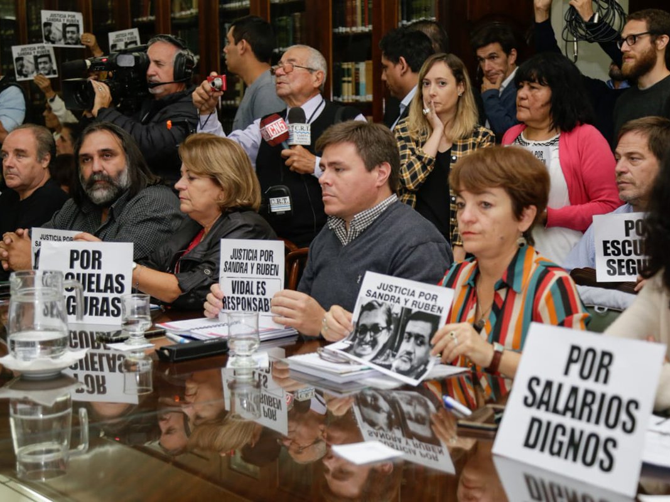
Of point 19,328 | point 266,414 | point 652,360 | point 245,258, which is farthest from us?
point 245,258

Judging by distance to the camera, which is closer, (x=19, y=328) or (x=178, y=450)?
(x=178, y=450)

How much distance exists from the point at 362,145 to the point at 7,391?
4.38 ft

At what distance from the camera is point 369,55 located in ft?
17.8

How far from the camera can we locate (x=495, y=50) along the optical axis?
4573 millimetres

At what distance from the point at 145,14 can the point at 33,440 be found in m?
5.78

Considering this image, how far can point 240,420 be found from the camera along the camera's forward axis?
1.63m

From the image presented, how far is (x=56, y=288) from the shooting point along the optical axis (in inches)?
80.2

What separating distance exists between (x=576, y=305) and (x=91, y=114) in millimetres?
3108

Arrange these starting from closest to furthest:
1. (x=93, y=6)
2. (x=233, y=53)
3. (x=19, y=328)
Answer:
(x=19, y=328) < (x=233, y=53) < (x=93, y=6)

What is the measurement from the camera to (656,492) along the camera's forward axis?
122 cm

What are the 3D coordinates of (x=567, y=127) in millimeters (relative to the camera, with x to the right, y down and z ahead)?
(984, -525, 3582)

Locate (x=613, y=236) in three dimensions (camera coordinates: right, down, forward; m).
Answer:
(0.92, -0.05, 2.80)

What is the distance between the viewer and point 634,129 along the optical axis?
3.17 metres

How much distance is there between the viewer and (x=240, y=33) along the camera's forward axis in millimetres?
4829

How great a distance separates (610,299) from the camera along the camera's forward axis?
256 centimetres

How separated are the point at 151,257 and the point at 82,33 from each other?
170 inches

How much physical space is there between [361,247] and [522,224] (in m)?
0.65

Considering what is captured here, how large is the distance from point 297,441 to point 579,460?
0.49 metres

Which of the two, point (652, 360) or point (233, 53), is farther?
point (233, 53)

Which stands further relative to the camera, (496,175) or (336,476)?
(496,175)

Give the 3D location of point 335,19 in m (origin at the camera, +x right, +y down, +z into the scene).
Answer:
(0.00, -1.52, 5.57)

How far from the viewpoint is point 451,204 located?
3.65 meters
